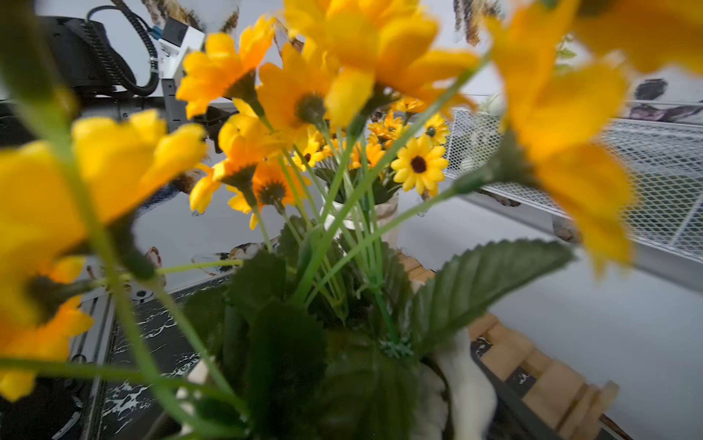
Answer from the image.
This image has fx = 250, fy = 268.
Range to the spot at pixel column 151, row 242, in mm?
639 millimetres.

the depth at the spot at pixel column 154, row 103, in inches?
12.0 inches.

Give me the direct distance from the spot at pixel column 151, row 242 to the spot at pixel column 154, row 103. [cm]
46.4 centimetres.

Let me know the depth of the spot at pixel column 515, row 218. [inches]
19.1 inches.

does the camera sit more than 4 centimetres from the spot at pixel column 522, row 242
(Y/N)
Y.

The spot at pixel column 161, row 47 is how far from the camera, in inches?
12.4 inches.

